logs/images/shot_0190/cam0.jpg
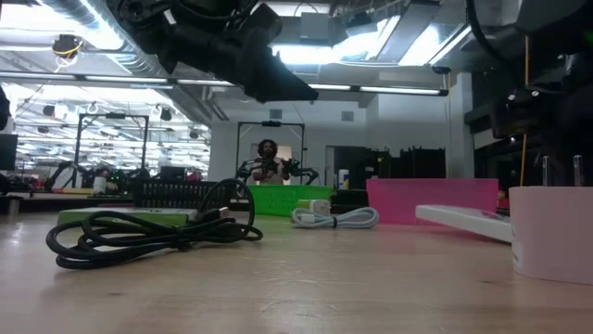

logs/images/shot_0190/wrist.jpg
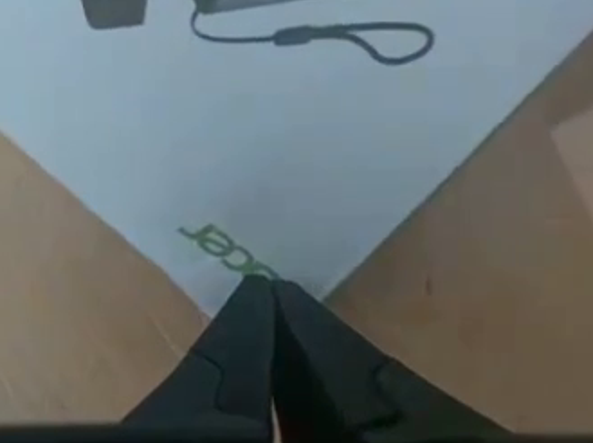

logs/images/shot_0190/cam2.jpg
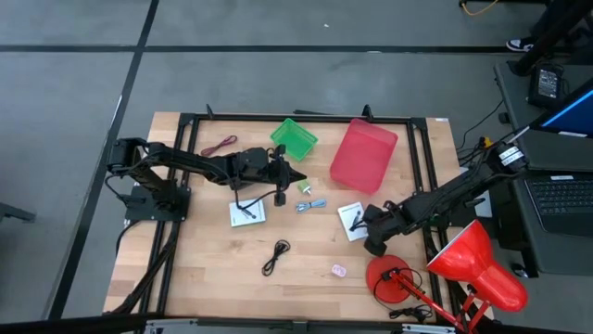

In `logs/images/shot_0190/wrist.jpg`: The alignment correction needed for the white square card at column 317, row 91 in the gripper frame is 0.4 cm to the right and 4.2 cm up.
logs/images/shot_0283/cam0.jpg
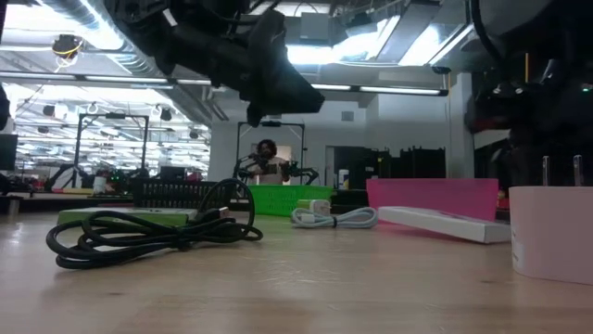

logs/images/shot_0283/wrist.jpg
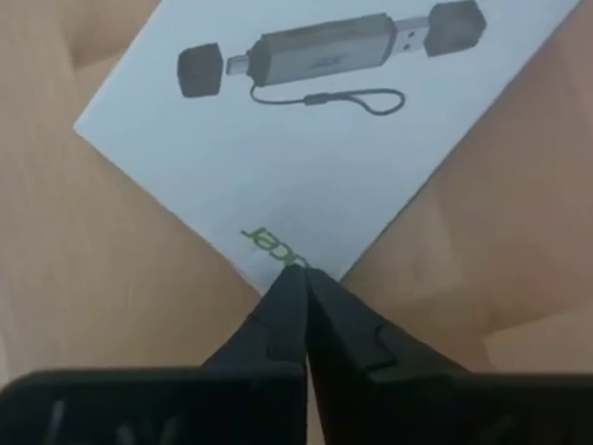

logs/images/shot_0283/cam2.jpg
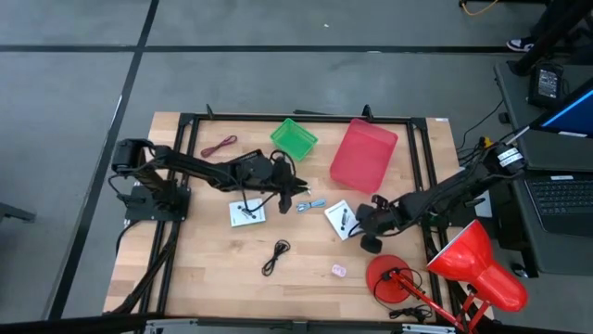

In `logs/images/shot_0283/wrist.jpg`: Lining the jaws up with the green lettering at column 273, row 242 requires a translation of 0.9 cm to the left and 1.4 cm up.
